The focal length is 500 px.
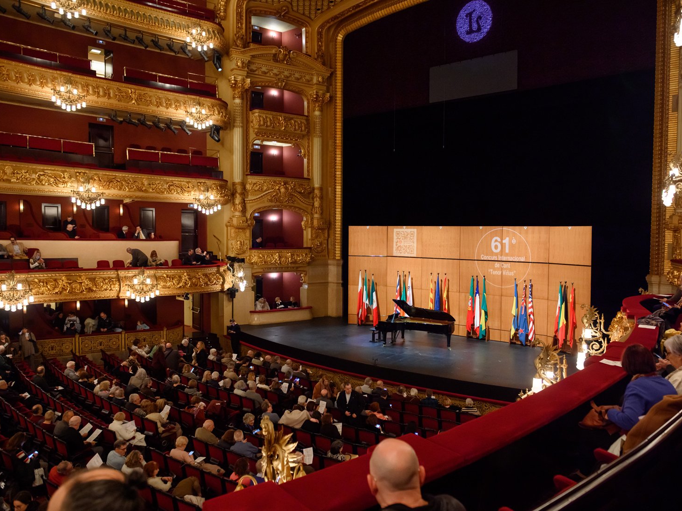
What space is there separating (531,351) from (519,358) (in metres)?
1.06

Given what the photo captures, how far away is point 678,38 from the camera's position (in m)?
7.45

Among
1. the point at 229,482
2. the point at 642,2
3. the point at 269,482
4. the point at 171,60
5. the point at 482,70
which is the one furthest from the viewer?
the point at 171,60

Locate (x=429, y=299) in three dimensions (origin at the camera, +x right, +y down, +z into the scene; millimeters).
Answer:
(3157, 1577, 17839)

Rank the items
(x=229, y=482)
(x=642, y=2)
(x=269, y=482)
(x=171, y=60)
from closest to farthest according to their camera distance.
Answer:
(x=269, y=482)
(x=229, y=482)
(x=642, y=2)
(x=171, y=60)

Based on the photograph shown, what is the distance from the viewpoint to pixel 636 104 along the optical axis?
43.8 ft

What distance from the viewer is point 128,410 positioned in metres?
8.06

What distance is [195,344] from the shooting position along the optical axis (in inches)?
705

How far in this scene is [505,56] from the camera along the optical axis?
15.7 metres

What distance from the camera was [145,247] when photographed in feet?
59.3

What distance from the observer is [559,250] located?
15.2 m

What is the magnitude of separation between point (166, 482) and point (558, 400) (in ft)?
14.9

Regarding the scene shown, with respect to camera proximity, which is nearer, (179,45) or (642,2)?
(642,2)

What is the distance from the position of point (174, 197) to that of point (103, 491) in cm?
1700

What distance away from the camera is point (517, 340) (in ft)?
51.8

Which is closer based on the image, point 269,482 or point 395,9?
point 269,482

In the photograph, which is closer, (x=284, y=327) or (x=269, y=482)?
(x=269, y=482)

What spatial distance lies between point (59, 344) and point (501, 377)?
12757mm

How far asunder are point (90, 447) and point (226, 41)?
52.2 ft

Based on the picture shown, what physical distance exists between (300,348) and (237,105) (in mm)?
9488

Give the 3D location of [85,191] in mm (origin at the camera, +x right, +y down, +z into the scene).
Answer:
(-7728, -1951, 15531)

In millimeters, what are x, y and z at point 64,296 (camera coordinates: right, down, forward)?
(-7940, 1185, 14763)

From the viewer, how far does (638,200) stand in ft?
43.9
